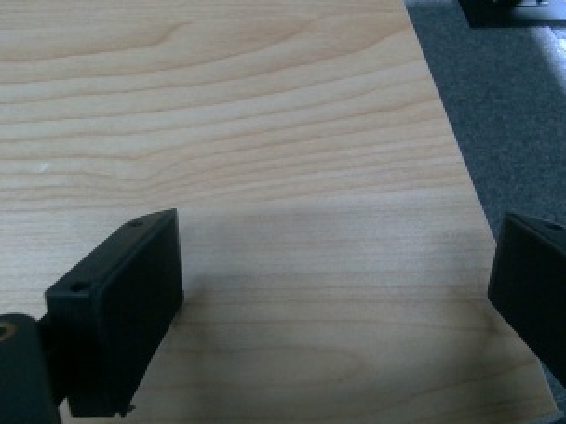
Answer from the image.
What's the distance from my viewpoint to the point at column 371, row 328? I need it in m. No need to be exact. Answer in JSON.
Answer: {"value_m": 0.10}
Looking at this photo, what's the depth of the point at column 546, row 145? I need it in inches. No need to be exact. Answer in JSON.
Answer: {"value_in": 37}
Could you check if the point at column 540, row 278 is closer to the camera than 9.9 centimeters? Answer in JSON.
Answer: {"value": true}
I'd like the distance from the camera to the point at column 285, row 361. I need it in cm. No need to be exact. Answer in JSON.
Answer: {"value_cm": 10}
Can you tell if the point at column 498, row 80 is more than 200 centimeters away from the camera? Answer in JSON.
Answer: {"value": false}
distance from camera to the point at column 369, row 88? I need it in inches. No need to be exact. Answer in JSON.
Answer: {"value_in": 6}
